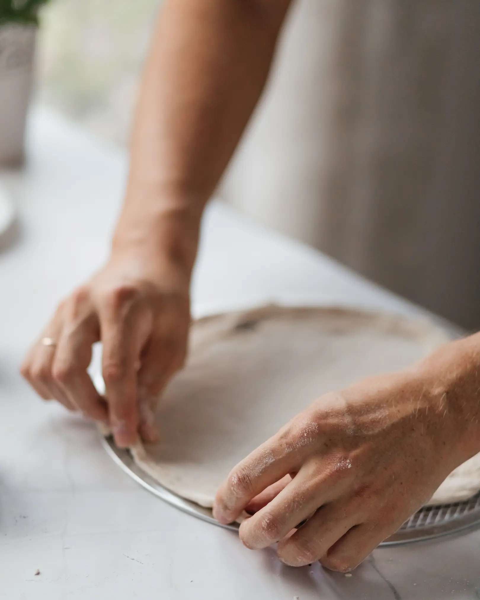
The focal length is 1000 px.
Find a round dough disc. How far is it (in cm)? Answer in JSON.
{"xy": [266, 382], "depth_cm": 76.8}
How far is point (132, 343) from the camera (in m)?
0.705
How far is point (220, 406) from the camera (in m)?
0.739
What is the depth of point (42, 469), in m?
0.667
